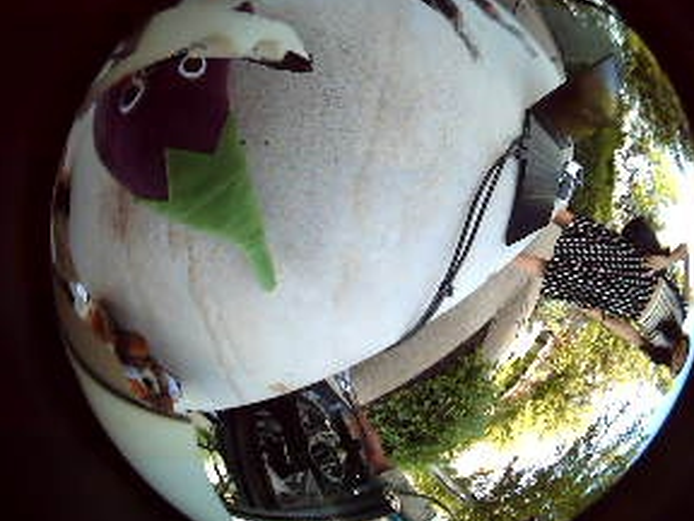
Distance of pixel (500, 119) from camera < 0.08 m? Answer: No
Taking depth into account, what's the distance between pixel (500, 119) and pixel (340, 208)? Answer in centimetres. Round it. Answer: Looks like 25 cm.
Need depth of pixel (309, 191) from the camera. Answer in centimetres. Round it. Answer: Maybe 12 cm.
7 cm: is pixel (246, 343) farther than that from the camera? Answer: Yes
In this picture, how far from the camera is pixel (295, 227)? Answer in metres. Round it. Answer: Depth: 0.13 m.
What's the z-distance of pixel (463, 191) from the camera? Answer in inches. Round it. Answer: Depth: 7 in.
